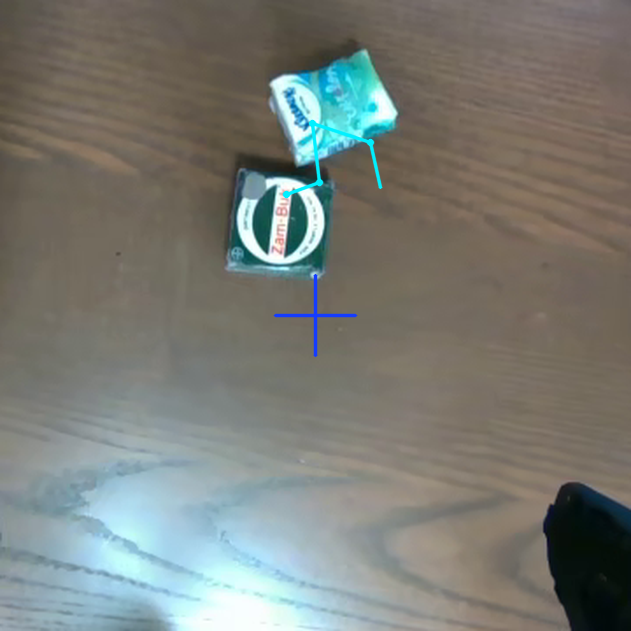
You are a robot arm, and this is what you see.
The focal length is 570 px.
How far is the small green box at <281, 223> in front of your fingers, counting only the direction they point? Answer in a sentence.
Depth-wise, along the approach, the small green box at <281, 223> lies in front of the fingers by 28.1cm.
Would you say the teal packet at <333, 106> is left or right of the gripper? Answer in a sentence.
In this image, the teal packet at <333, 106> sits on the gripper's right.
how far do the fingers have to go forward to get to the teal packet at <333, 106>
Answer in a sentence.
In the gripper's forward direction, the gap from the tips to the teal packet at <333, 106> measures 31.0cm.
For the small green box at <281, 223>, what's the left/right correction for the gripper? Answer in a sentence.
The left/right gap between the gripper fingers and the small green box at <281, 223> measures 0.8cm to the right.
